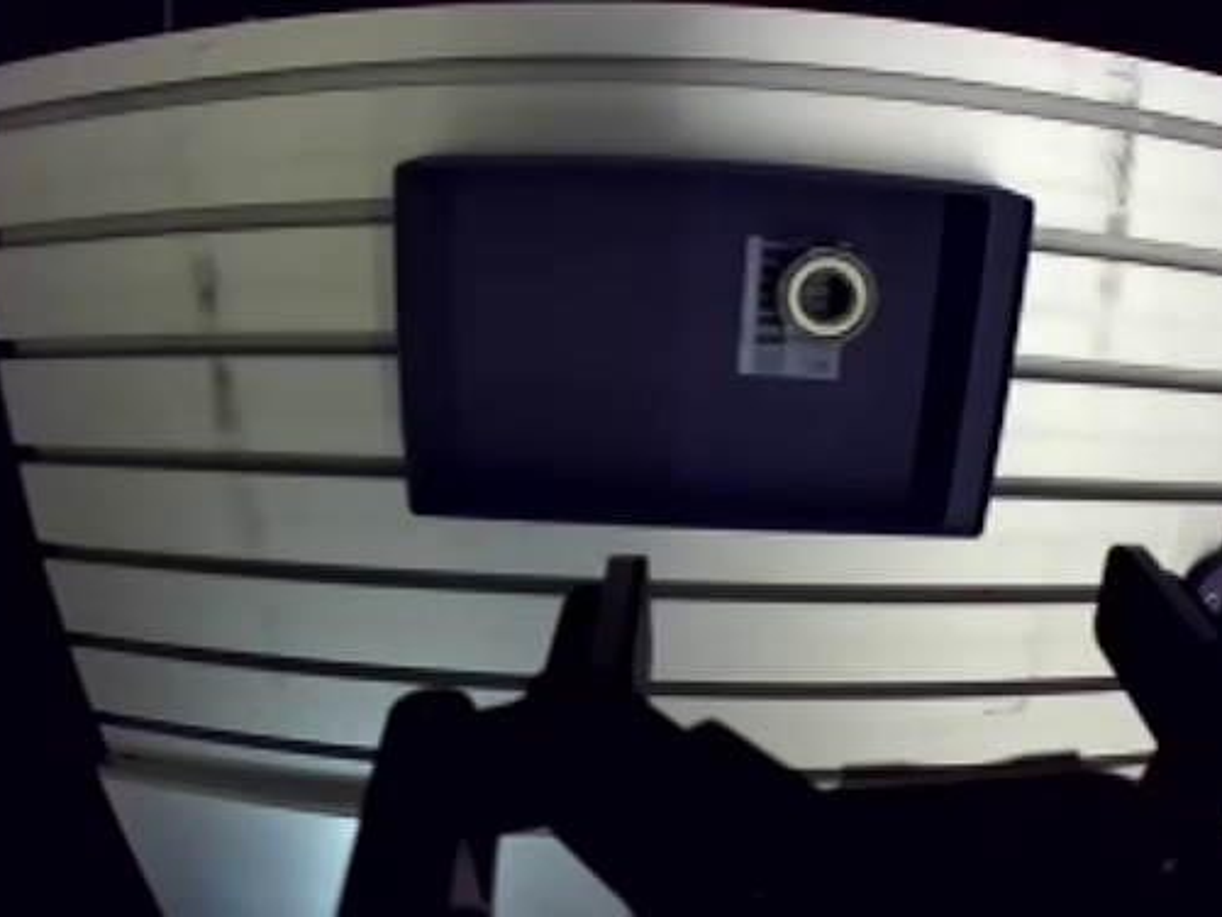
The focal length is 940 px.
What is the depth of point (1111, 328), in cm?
33.6
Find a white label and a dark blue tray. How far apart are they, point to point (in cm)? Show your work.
White label: pixel (762, 342), depth: about 32.9 cm
Dark blue tray: pixel (591, 342), depth: about 32.9 cm
Gap in the image plane: about 6.0 cm
Depth gap = 32.9 - 32.9 = 0.0 cm
Straight-line distance = sqrt(gap in the image plane^2 + depth gap^2) = sqrt(6.0^2 + 0.0^2) = 6.0 cm
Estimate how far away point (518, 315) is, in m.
0.32
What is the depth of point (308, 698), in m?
0.40
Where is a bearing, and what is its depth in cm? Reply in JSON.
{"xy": [828, 296], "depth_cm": 32.1}
